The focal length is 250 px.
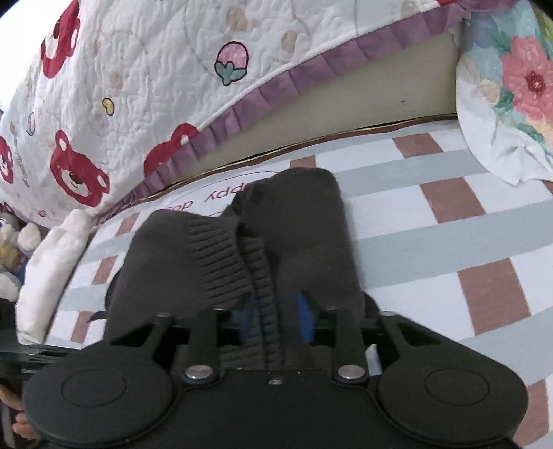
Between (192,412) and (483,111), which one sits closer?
(192,412)

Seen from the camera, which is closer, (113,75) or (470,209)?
(470,209)

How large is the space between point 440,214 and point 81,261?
0.746 m

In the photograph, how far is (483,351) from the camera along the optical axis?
153 millimetres

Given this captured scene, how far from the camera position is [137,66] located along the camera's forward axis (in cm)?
34.1

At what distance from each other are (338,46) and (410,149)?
19.0 centimetres

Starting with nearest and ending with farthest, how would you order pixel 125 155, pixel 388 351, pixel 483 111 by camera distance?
pixel 388 351 → pixel 483 111 → pixel 125 155

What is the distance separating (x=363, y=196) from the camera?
1.044ft

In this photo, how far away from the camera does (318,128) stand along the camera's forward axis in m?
0.429

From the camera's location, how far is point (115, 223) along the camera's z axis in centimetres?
56.6

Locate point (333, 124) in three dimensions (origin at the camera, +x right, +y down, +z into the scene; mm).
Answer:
(100, -202, 421)

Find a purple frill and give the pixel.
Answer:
(212, 133)

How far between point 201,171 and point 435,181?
1.419 feet

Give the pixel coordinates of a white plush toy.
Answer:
(52,255)

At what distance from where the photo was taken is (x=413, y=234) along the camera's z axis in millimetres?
256

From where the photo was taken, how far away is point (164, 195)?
0.534 metres

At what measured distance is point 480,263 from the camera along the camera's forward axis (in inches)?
7.96

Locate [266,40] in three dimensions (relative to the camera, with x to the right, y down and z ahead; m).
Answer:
(-0.016, -0.303, 0.311)

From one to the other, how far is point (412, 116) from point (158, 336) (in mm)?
486
